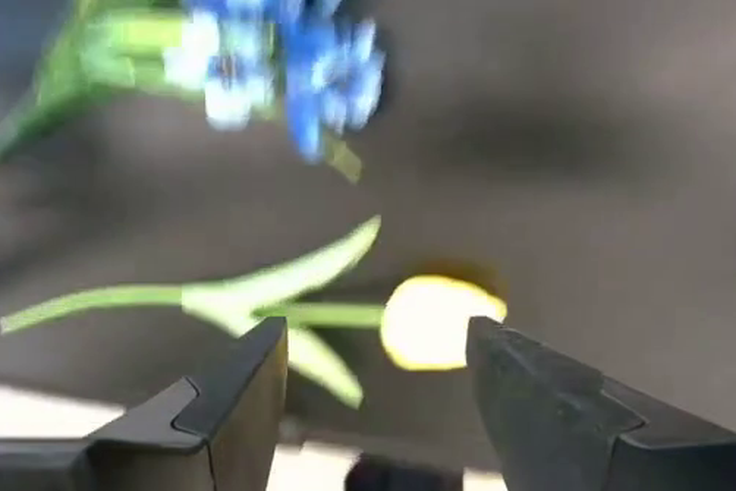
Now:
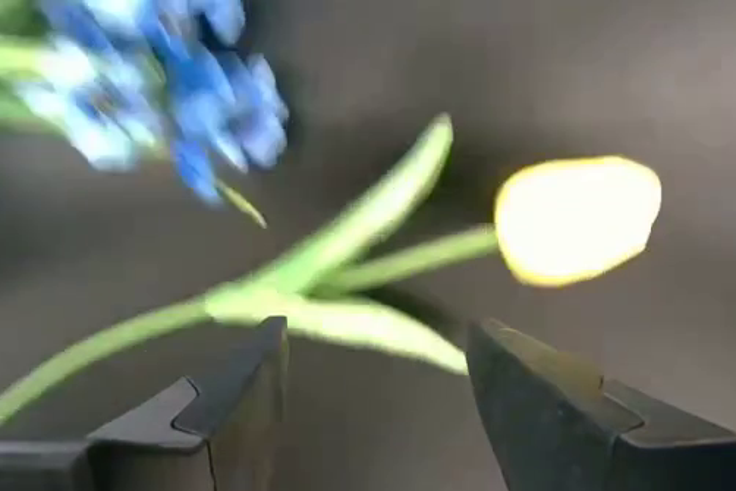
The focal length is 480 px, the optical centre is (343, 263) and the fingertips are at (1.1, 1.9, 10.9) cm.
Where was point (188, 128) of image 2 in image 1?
[301, 89]
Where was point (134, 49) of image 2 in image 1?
[257, 17]
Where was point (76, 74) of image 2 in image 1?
[209, 40]
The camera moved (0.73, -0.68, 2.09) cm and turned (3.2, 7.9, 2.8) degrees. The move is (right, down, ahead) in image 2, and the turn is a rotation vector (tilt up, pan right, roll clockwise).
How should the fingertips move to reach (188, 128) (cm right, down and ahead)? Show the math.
Match in image 1: (301, 89)
Lens distortion: small
Without the rotation = (301, 89) rotated by (-3.2, -7.9, -2.8) degrees = (227, 119)
Disparity in x = 227 - 188 = 39 px
Pixels from centre = 227 - 343 = -116 px
Depth = (focal length · move right - pixels from centre · move ahead) / disparity = (480 · 0.73 - (-116) · 2.09) / 39 = (350.4 - (-242.44)) / 39 = 592.84 / 39 = 15.2 cm
Right of the camera = (x - centre x) · depth / focal length = (188 - 343) · 15.2 / 480 = -4.9 cm
Down from the camera = (y - centre y) · depth / focal length = (128 - 263) · 15.2 / 480 = -4.3 cm
From the fingertips = (right, down, depth) - fingertips = (-4.9, -4.3, 15.2) - (1.1, 1.9, 10.9) = (-6.0, -6.2, 4.3) cm
Would the fingertips close on that exact spot? no
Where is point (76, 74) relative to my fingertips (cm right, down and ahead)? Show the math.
Match in image 1: (209, 40)
Lens distortion: small
Without the rotation = (209, 40) rotated by (-3.2, -7.9, -2.8) degrees = (128, 70)
Disparity in x = 128 - 76 = 52 px
Pixels from centre = 128 - 343 = -215 px
Depth = (focal length · move right - pixels from centre · move ahead) / disparity = (480 · 0.73 - (-215) · 2.09) / 52 = (350.4 - (-449.35)) / 52 = 799.75 / 52 = 15.4 cm
Right of the camera ≈ -8.7 cm
Down from the camera ≈ -6.2 cm
From the fingertips = (right, down, depth) - fingertips = (-8.7, -6.2, 15.4) - (1.1, 1.9, 10.9) = (-9.8, -8.1, 4.5) cm
Would the fingertips close on that exact spot? no
